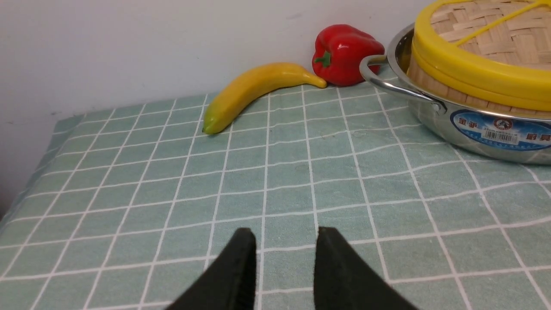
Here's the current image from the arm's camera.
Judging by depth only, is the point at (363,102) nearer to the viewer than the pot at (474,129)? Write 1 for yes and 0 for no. 0
